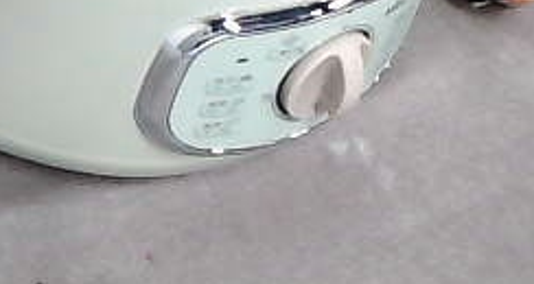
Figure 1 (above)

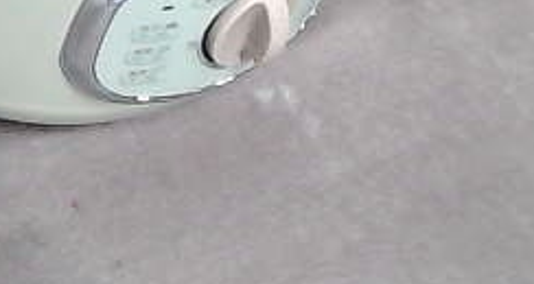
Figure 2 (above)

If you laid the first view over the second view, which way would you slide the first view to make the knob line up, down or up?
Up.
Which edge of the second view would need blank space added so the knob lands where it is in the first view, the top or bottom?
Top.
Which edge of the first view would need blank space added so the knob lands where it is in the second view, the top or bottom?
Bottom.
